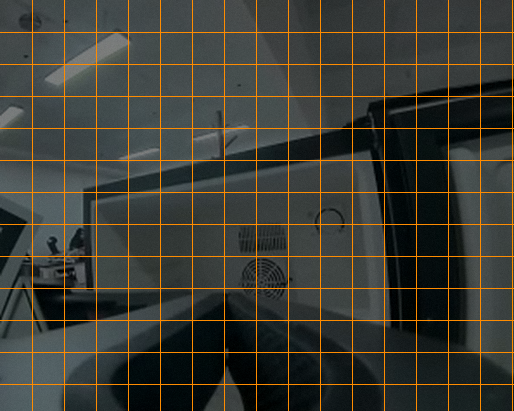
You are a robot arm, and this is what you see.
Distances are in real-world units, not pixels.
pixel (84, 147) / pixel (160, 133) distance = 1.96 m
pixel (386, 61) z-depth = 3.62 m
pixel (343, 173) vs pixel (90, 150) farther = pixel (90, 150)
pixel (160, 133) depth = 5.49 m
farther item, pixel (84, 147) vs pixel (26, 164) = pixel (84, 147)
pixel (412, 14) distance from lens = 2.66 m
